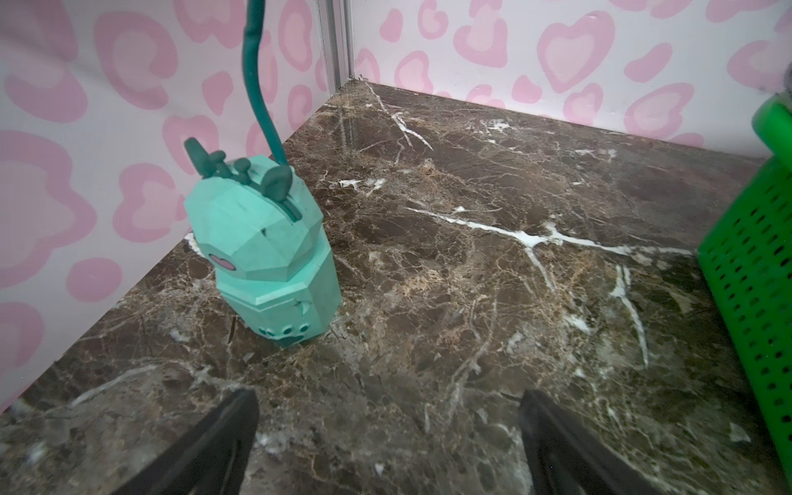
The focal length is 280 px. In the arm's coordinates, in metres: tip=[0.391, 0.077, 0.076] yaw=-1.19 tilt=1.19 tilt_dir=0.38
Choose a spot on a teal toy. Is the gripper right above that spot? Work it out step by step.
Teal toy: at (265, 256)
Spot straight below the gripper: (387, 439)
Gap right in the picture ≈ -0.051 m
Gap up in the picture ≈ 0.048 m
Picture right, in the arm's axes = (cos(yaw), sin(yaw)) = (cos(-1.19), sin(-1.19)) = (0.372, -0.928)
Picture up, in the arm's axes = (-sin(yaw), cos(yaw)) = (0.928, 0.372)
Move = gap right · picture right + gap up · picture up = -0.051 · (0.372, -0.928) + 0.048 · (0.928, 0.372) = (0.026, 0.065) m
Goal = tip + move = (0.391, 0.077) + (0.026, 0.065) = (0.417, 0.142) m
Distance to move = √(0.026² + 0.065²) = 0.070 m
Lined up (within 0.02 m)? 0.070 ≥ 0.02, so no
